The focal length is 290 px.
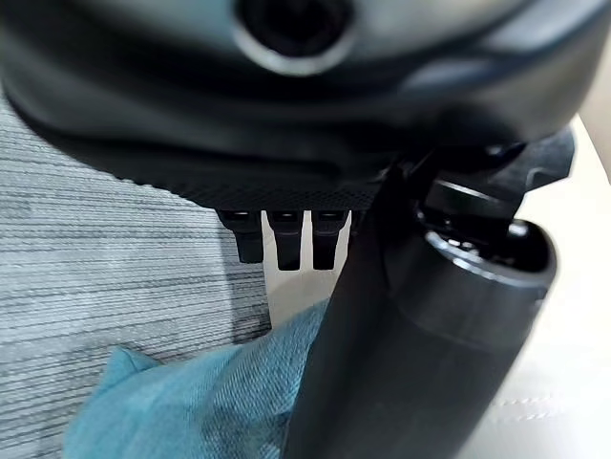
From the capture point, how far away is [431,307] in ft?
0.222

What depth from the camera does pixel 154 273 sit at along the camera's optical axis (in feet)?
1.587

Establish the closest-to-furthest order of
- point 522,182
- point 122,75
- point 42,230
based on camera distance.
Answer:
point 122,75
point 522,182
point 42,230

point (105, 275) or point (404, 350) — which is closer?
point (404, 350)

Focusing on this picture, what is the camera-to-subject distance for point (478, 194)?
6.6 centimetres

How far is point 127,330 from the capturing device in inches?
17.34

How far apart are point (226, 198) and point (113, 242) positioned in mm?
501

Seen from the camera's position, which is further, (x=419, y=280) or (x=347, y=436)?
(x=347, y=436)

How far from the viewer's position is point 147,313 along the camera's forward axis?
18.05 inches

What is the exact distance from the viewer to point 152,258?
490 mm

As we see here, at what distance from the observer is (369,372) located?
10.1 cm

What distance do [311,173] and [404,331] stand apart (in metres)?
0.050

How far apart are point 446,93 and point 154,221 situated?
560mm

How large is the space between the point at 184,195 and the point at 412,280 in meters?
0.064

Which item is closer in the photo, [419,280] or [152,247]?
[419,280]

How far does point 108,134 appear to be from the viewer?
2.39 inches

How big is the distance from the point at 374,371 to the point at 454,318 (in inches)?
1.87

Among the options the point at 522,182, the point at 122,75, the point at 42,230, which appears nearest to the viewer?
the point at 122,75

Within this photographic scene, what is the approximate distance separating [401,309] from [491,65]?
5.6 centimetres

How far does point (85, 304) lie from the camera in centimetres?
42.6

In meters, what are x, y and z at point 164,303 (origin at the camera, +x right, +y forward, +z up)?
(-0.253, 0.474, -0.103)

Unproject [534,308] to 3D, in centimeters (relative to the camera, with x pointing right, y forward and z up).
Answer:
(4.3, 5.8, -1.4)

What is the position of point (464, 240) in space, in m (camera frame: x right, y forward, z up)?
(0.037, 0.074, 0.000)
